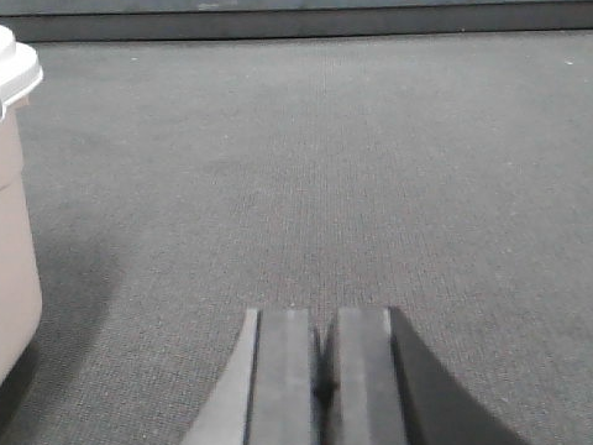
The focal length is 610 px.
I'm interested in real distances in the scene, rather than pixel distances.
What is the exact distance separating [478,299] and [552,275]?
52 millimetres

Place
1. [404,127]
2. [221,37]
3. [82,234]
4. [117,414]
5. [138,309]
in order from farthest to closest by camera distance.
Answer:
[221,37] → [404,127] → [82,234] → [138,309] → [117,414]

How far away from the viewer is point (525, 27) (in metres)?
0.912

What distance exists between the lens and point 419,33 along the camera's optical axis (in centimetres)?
93.3

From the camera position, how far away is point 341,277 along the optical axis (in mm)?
363

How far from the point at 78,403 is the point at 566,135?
44.8 cm

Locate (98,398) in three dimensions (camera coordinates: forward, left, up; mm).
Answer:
(291, 90, -80)

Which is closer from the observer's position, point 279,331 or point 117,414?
point 279,331

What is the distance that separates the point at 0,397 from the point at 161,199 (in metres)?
0.204

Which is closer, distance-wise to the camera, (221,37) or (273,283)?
(273,283)

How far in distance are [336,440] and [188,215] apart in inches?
14.61

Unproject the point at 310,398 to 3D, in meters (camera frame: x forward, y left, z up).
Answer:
(0.089, -0.002, -0.025)

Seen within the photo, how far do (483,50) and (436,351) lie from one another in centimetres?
63.0

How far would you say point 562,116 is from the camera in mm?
581

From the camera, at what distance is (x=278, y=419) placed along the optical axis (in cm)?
8.5

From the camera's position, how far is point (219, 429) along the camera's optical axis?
0.084m

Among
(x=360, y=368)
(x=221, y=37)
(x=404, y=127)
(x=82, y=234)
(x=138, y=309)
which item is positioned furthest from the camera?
(x=221, y=37)

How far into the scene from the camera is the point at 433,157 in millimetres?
512

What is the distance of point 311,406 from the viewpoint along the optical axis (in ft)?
0.286

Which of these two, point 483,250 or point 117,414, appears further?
point 483,250

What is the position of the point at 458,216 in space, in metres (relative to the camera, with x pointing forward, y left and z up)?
(0.420, -0.112, 0.004)

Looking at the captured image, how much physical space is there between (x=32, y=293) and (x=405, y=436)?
0.256 metres

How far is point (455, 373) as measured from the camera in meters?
0.289
